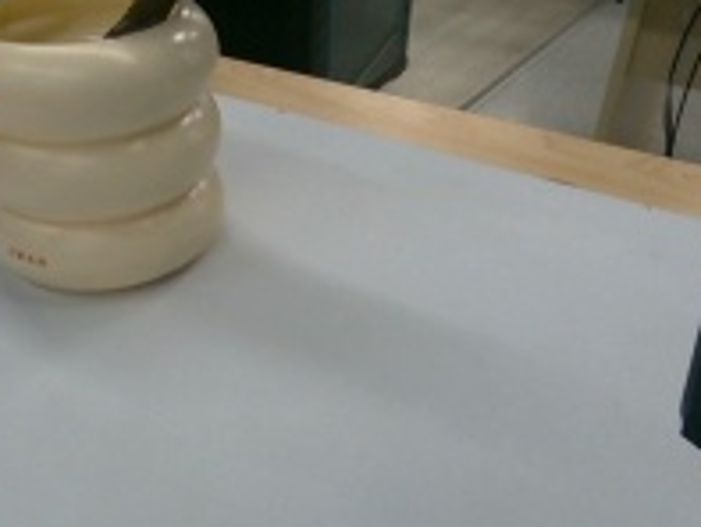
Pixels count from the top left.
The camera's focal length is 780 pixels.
### Which of point (x=432, y=375) and point (x=37, y=450) is at the greater distance from the camera? Format: JSON
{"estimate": "point (x=432, y=375)"}

### Does point (x=457, y=361) or point (x=218, y=496) sit farther from the camera? Format: JSON
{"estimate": "point (x=457, y=361)"}

### Which is closer to where the photo was taken from, point (x=453, y=26) or point (x=645, y=400)? Format: JSON
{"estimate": "point (x=645, y=400)"}

